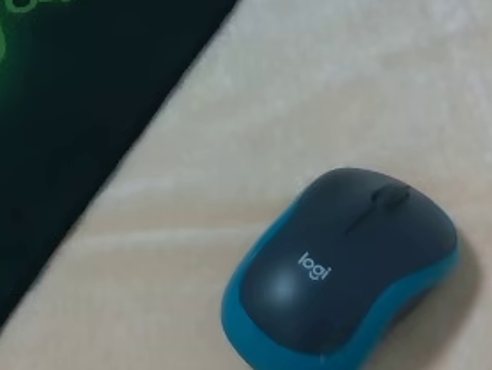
[request] What's the physical length of the teal mouse? Tell me briefly.
[reply] About 89 millimetres, I think.
[request] Please work out how wide the teal mouse is. Tell me briefly.
[reply] That'd be about 54 millimetres.
[request] What depth does the camera see the teal mouse at? Tell me briefly.
[reply] Roughly 365 millimetres.
